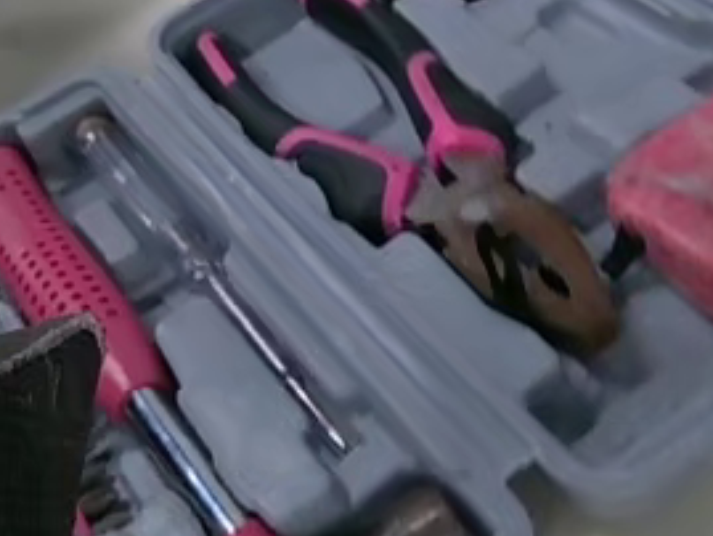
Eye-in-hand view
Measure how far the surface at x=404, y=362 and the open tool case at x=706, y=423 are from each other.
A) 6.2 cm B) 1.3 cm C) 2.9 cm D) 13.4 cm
A
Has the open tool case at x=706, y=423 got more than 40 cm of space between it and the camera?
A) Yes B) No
B
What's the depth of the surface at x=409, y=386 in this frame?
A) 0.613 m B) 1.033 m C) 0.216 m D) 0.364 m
C
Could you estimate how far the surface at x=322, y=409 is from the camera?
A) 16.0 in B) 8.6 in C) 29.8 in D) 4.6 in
B
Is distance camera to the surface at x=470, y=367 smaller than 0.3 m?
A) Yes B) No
A
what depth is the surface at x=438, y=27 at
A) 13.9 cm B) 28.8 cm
B
